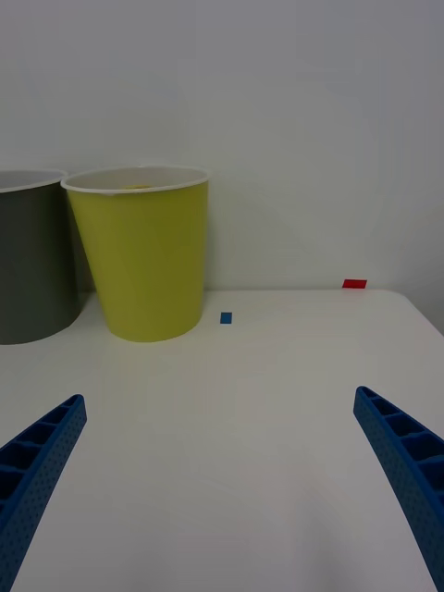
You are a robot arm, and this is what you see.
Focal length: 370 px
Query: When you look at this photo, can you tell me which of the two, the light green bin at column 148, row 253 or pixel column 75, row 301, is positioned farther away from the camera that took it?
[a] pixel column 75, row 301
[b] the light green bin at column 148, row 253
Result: [a]
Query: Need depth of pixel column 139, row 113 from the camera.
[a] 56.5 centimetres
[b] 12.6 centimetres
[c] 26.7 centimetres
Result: [a]
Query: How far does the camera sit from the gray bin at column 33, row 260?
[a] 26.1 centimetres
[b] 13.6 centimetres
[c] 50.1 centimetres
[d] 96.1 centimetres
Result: [c]
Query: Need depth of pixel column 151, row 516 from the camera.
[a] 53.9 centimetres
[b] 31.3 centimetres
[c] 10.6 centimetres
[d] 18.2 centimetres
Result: [b]
